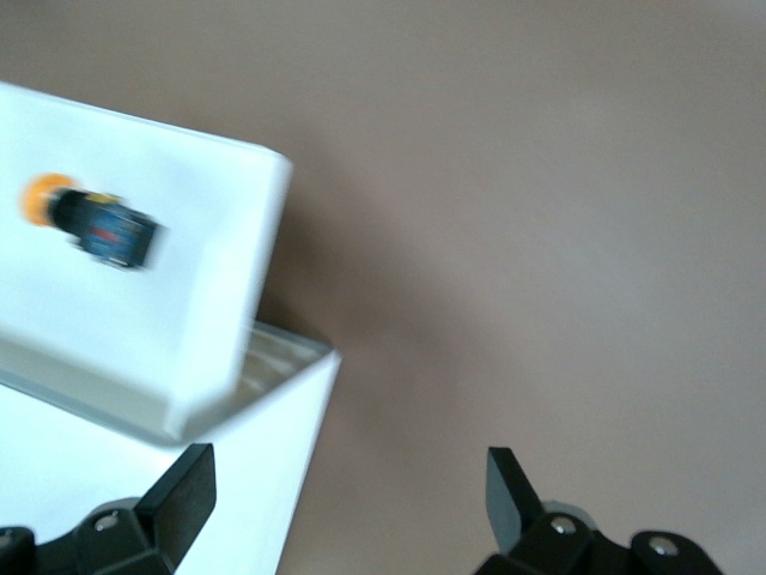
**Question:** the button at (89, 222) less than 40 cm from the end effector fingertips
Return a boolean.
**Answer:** True

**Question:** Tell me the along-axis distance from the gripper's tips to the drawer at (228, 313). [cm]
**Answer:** 16.0 cm.

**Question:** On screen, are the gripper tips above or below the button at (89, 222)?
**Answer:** Below.

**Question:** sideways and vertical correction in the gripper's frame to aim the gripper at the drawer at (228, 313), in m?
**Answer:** 0.097 m left, 0.025 m up.

